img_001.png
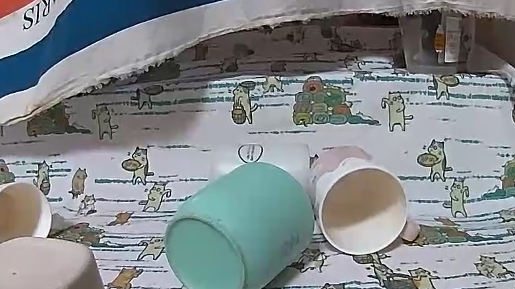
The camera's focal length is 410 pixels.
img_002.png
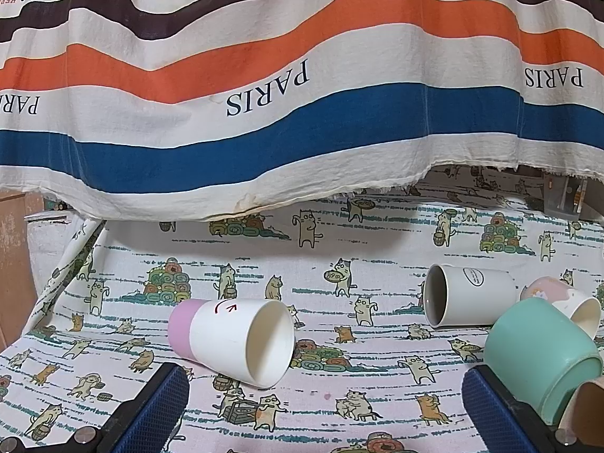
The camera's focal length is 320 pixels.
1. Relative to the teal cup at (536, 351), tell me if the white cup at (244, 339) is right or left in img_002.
left
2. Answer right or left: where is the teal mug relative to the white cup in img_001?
right
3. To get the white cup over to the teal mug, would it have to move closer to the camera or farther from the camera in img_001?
closer
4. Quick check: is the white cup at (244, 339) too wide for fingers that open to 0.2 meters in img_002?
no
